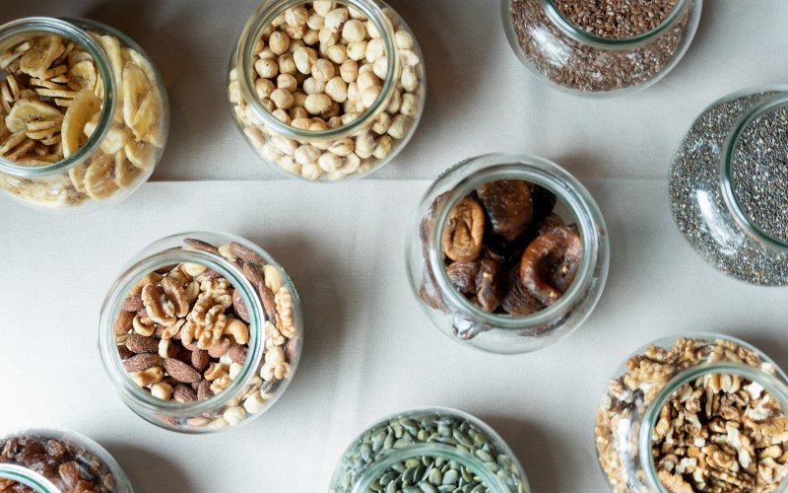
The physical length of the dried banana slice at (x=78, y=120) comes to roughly 0.040 m.
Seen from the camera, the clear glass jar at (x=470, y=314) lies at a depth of 0.645 m.
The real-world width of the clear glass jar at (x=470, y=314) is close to 0.110 m.
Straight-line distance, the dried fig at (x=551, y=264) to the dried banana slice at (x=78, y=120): 0.277 m.
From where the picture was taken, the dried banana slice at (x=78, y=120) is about 0.691 m away.
